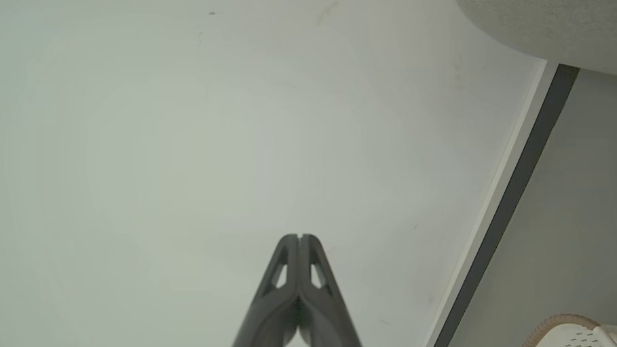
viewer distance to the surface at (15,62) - 51.6 centimetres
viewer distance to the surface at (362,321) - 74.3 centimetres
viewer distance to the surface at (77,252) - 62.3 centimetres
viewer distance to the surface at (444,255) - 70.8 centimetres
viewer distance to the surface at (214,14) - 53.2 centimetres
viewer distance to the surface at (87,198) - 59.3 centimetres
